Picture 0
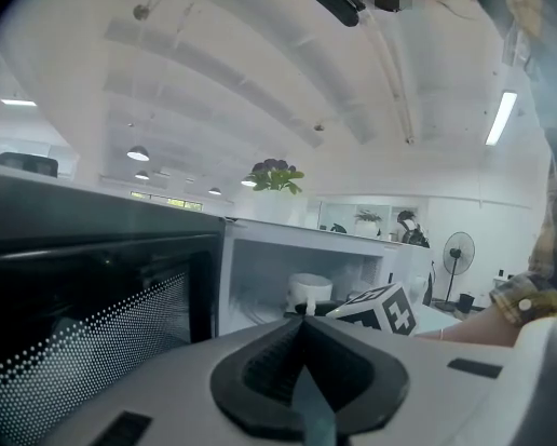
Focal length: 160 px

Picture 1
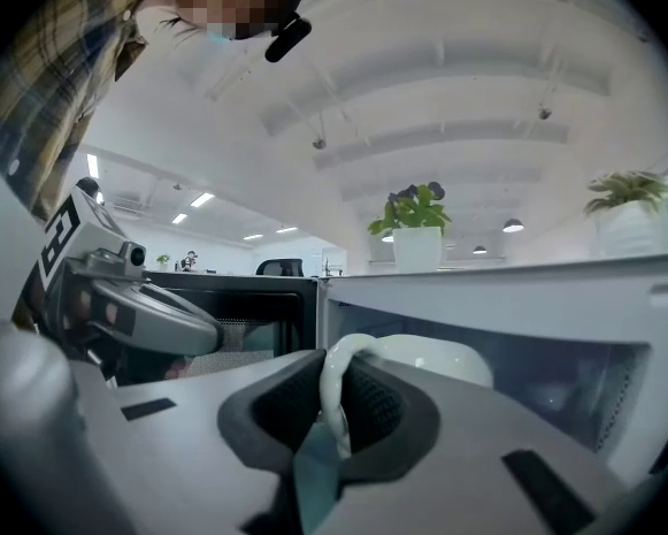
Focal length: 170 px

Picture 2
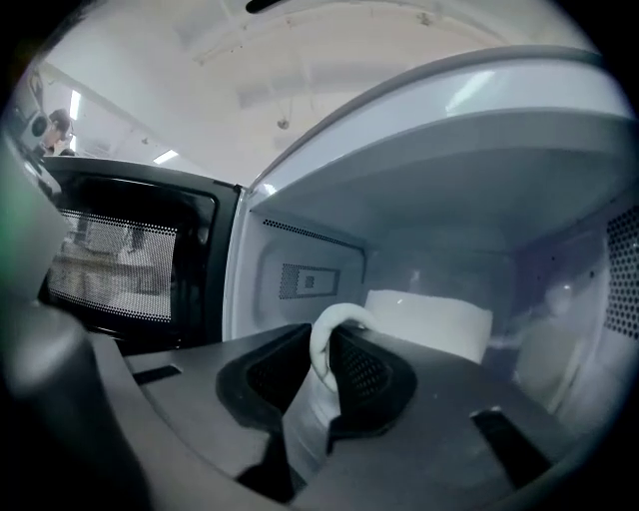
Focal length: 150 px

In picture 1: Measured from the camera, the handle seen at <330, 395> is 0.09 metres away.
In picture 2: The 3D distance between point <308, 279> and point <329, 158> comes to 0.20 metres.
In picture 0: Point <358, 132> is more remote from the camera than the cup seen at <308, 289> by 2.92 metres.
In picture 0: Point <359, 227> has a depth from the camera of 0.39 metres.
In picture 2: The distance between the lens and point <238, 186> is 0.16 metres.
